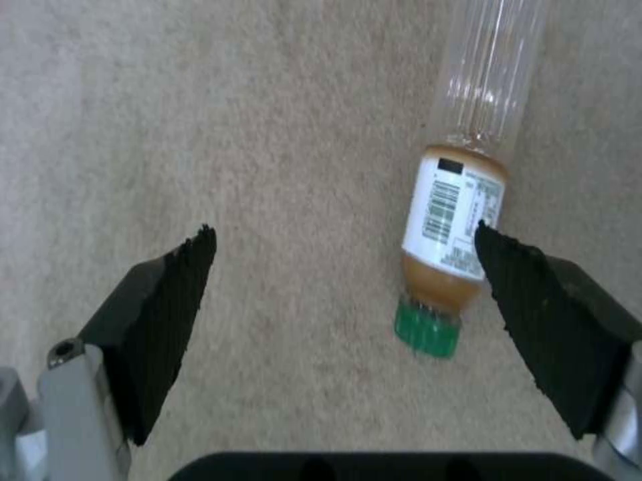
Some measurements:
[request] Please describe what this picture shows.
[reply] The picture shows an open gripper with dark fingers above a speckled beige-grey surface, on which lies a clear container with brownish contents, a white barcode label and a green cap.
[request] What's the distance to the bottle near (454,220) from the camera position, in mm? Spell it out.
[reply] One hundred seventy-six millimetres
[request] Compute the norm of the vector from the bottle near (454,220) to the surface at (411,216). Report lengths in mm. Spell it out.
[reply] Twenty-nine millimetres
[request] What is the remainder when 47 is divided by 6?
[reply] The remainder is 5.
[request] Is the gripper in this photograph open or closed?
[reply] The gripper is open.
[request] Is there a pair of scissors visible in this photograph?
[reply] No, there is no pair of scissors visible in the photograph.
